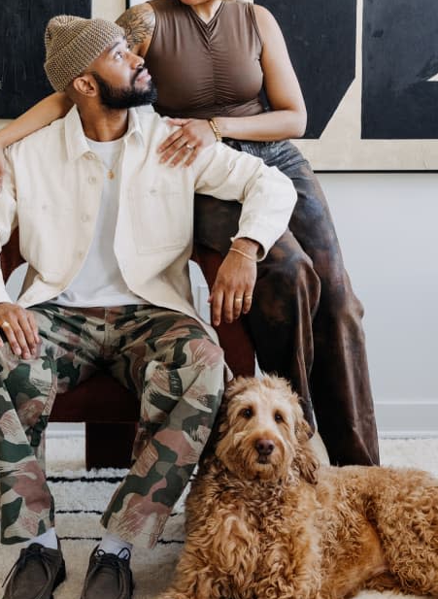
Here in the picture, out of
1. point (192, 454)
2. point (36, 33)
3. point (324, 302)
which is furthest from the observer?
point (36, 33)

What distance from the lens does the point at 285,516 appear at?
1.90 metres

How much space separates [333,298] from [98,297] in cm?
58

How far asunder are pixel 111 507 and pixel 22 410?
0.27 metres

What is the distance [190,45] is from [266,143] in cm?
32

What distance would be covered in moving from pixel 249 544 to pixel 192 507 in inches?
5.5

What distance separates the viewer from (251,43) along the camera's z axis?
2.43 metres

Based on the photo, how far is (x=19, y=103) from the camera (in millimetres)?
2888

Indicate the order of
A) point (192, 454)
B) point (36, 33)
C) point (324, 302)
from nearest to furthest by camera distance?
1. point (192, 454)
2. point (324, 302)
3. point (36, 33)

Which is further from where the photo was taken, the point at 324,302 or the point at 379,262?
the point at 379,262

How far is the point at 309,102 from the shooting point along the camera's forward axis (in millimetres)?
2951

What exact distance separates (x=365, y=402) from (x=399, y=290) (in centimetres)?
78

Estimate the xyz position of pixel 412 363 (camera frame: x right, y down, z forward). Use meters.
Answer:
(0.62, 0.20, 3.18)

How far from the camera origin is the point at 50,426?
10.2 ft

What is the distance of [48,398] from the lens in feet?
6.64

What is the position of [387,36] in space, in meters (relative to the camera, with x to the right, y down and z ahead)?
(0.52, -0.81, 2.94)

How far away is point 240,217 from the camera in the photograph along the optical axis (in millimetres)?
2217

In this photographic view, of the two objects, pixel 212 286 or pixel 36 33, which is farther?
pixel 36 33

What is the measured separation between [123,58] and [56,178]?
0.32 meters

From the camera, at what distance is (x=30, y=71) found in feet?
9.42

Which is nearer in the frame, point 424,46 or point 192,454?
point 192,454

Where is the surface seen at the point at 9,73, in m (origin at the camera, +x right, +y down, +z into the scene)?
(-0.64, -0.69, 2.87)

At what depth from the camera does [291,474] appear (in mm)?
1917
